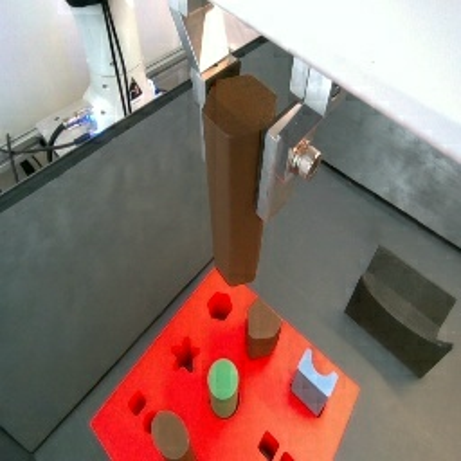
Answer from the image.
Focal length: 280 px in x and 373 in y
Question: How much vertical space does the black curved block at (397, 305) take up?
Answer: 6.4 centimeters.

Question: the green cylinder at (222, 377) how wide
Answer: 3.0 centimeters.

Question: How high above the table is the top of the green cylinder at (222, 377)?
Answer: 9.9 centimeters.

